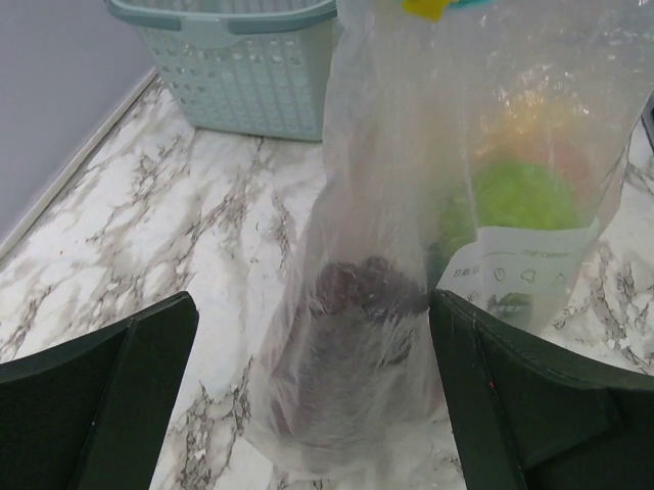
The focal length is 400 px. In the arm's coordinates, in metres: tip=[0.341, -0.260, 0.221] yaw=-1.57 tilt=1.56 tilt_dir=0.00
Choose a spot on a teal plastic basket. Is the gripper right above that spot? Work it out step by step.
Teal plastic basket: at (243, 63)
Spot straight below the gripper: (354, 440)
Error right in the image ≈ -0.093 m
Error up in the image ≈ 0.354 m
Image right, in the arm's axes = (cos(yaw), sin(yaw)) = (cos(-1.57), sin(-1.57)) = (0.001, -1.000)
Image up, in the arm's axes = (-sin(yaw), cos(yaw)) = (1.000, 0.001)
Move = error right × image right + error up × image up = -0.093 × (0.001, -1.000) + 0.354 × (1.000, 0.001) = (0.354, 0.093) m
New position = tip + move = (0.341, -0.260) + (0.354, 0.093) = (0.695, -0.167) m
Distance to move = √(0.354² + 0.093²) = 0.366 m
Lined up (within 0.02 m)? 0.366 ≥ 0.02, so no
